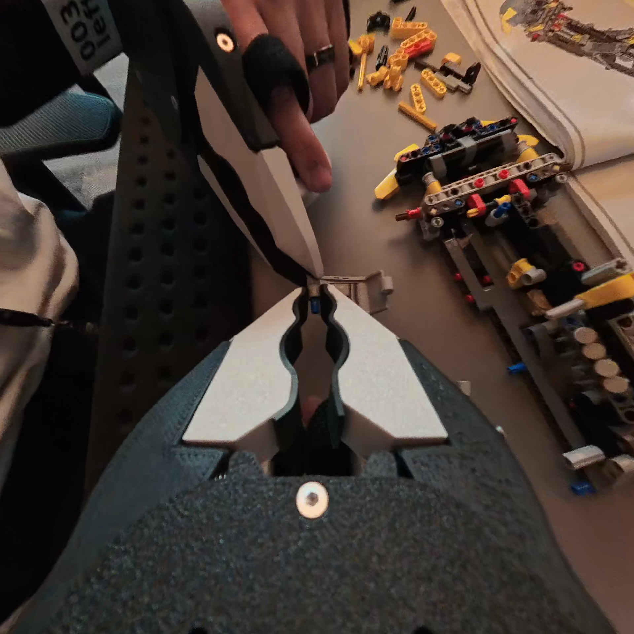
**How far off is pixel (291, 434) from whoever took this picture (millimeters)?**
Close to 75 mm.

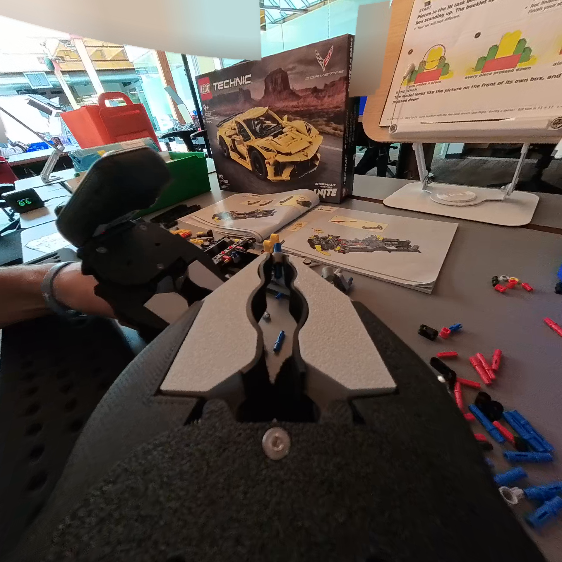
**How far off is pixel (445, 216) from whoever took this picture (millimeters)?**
Close to 414 mm.

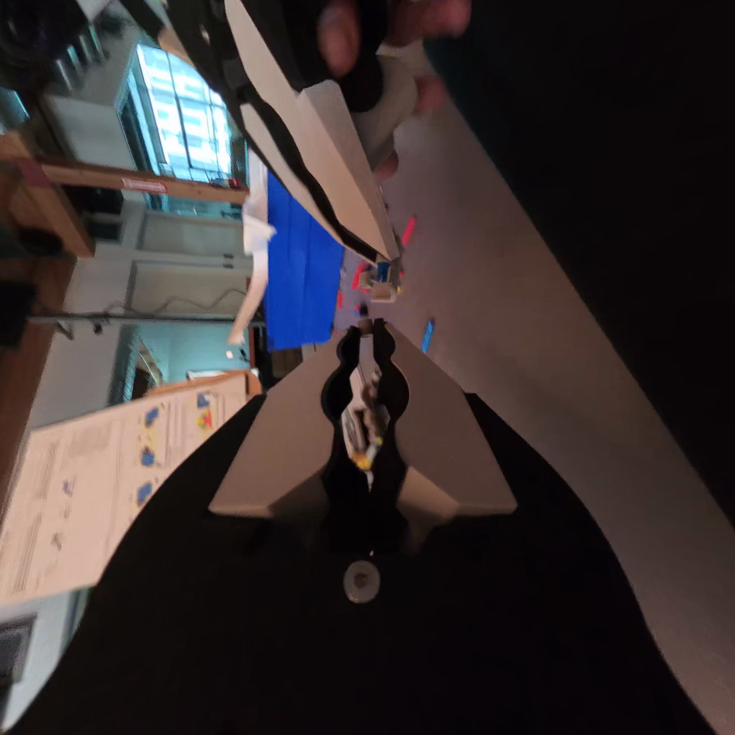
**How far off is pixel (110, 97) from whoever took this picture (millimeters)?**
Close to 4180 mm.

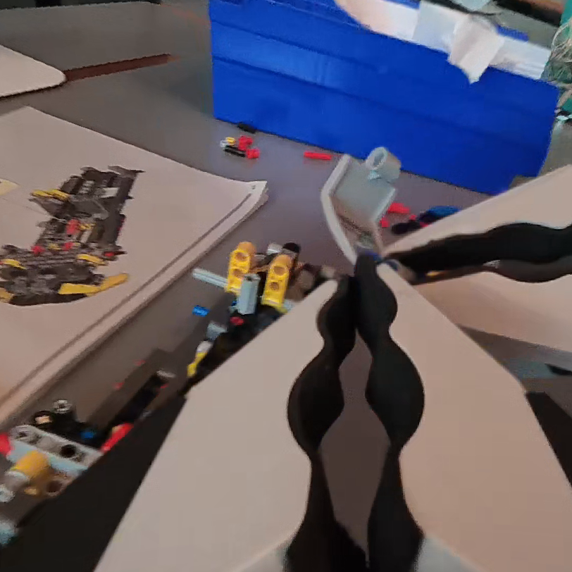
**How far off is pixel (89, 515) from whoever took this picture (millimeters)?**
Close to 77 mm.

